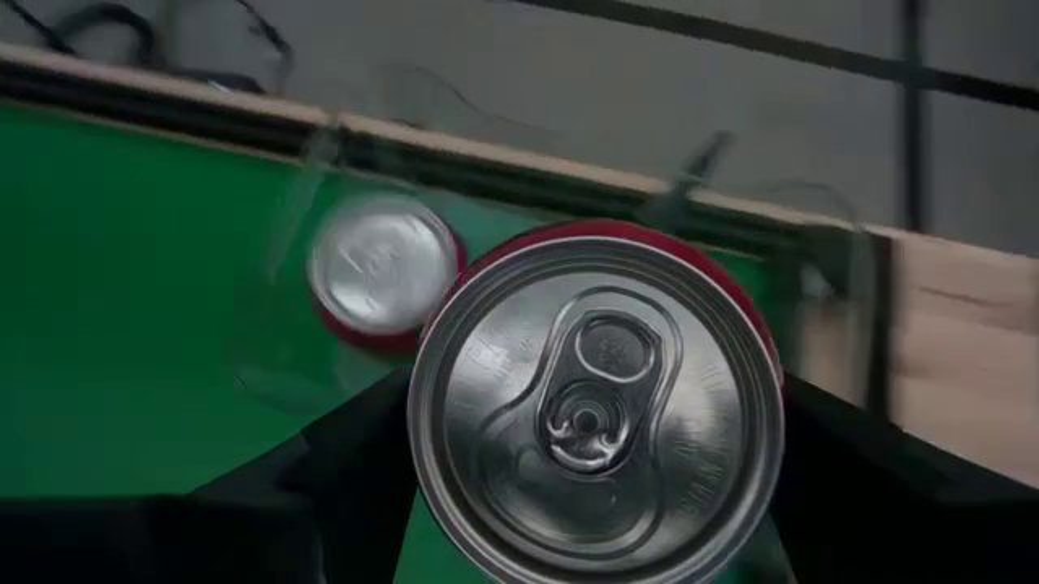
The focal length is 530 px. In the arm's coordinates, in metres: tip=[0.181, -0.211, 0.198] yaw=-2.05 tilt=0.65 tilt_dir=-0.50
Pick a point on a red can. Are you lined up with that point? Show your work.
Red can: pixel (593, 404)
Going straight down, the gripper lands at: (573, 384)
Offset right in the picture ≈ 0.000 m
Offset up in the picture ≈ -0.007 m
Picture right, in the arm's axes = (cos(yaw), sin(yaw)) = (cos(-2.05), sin(-2.05)) = (-0.461, -0.887)
Picture up, in the arm's axes = (-sin(yaw), cos(yaw)) = (0.887, -0.461)
Move = offset right * picture right + offset up * picture up = 0.000 * (-0.461, -0.887) + (-0.007) * (0.887, -0.461) = (-0.006, 0.003) m
Goal = tip + move = (0.181, -0.211) + (-0.006, 0.003) = (0.175, -0.208) m
Length of the move = sqrt((-0.006)^2 + 0.003^2) = 0.007 m
Lined up (within 0.02 m)? 0.007 < 0.02, so yes
